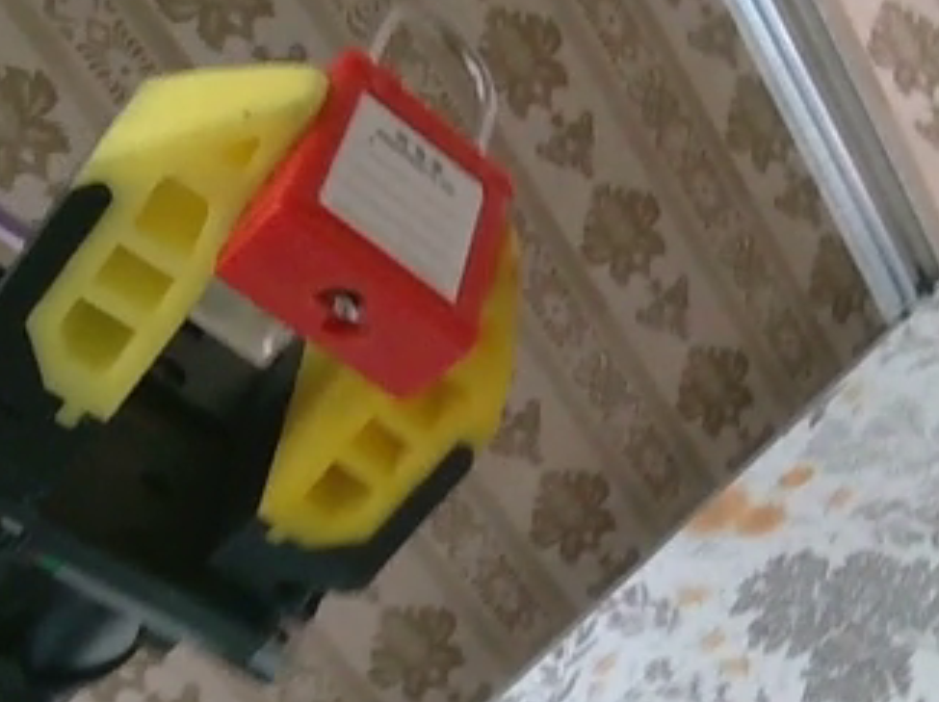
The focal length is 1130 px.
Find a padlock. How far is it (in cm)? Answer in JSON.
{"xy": [368, 241], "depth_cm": 16.7}
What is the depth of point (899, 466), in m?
0.652
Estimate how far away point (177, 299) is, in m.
0.180
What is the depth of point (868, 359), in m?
0.768
